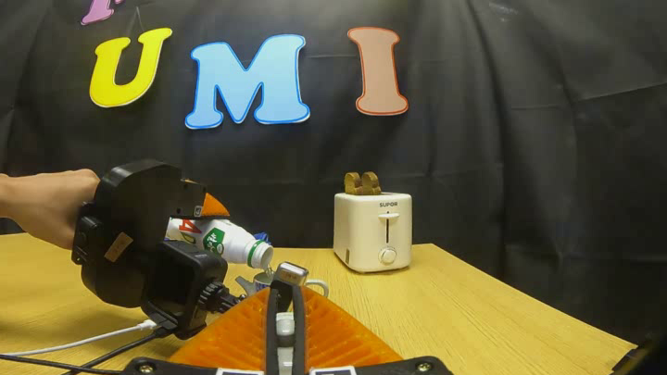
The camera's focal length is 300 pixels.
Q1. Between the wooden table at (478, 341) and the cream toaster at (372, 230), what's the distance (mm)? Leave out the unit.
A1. 314

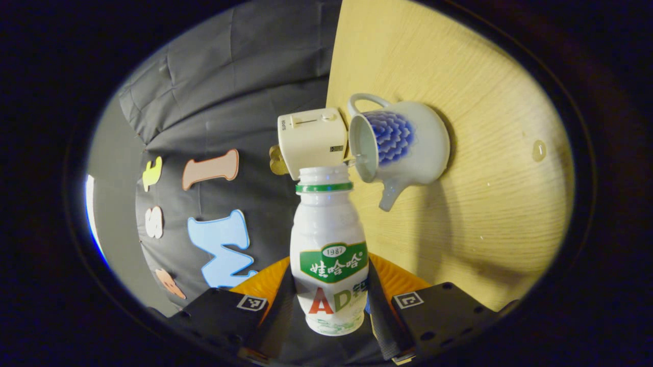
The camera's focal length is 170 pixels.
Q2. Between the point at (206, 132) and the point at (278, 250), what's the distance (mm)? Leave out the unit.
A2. 720

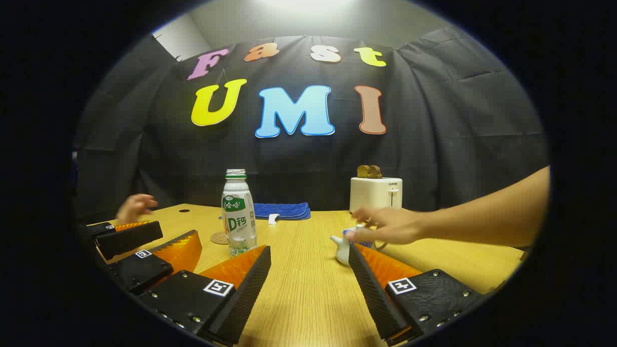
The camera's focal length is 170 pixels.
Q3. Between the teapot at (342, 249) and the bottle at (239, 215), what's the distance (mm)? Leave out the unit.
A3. 195

